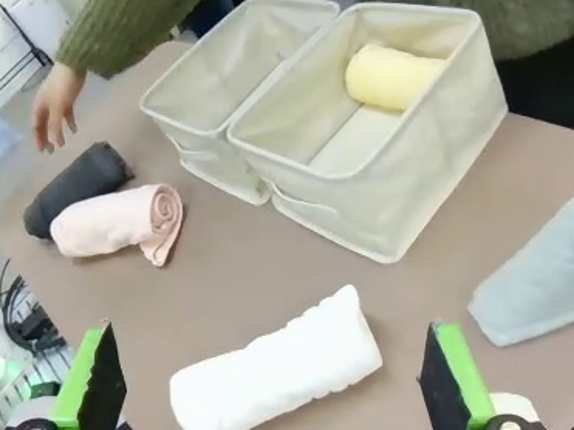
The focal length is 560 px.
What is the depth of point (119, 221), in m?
0.786
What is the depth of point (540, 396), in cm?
44.1
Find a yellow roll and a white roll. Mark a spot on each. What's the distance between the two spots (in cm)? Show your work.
Yellow roll: at (387, 79), depth ≈ 71.2 cm
White roll: at (325, 350), depth ≈ 50.1 cm
Gap across the image ≈ 30.8 cm
Depth gap = 71.2 - 50.1 = 21.1 cm
Total distance = √(gap across the image² + depth gap²) = √(30.8² + 21.1²) = 37.3 cm
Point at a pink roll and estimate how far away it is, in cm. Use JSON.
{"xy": [143, 218], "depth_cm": 76.6}
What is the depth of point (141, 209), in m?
0.769
